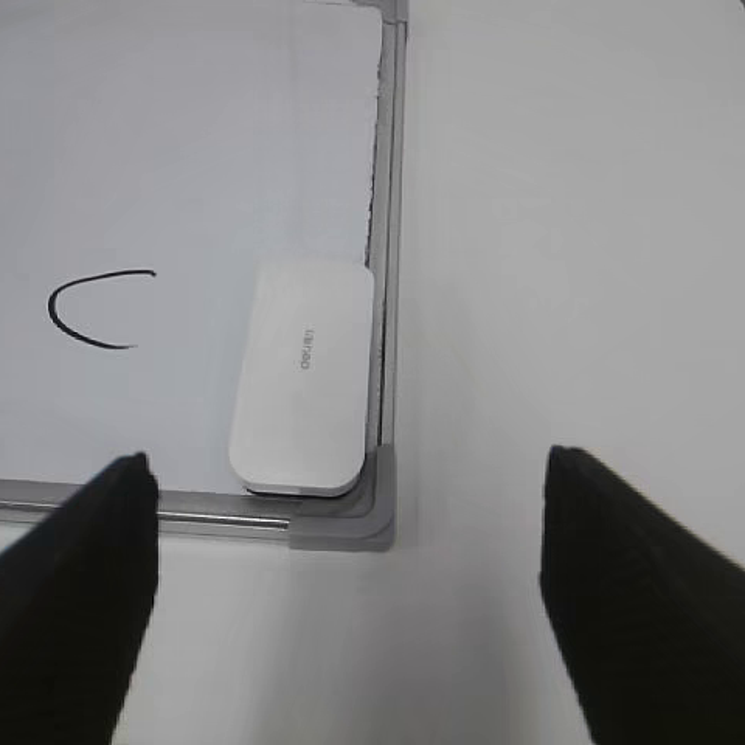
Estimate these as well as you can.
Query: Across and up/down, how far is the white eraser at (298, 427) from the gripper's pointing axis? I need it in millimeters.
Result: 20 mm left; 108 mm down
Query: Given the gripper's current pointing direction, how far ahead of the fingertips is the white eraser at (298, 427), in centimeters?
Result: 20.6 cm
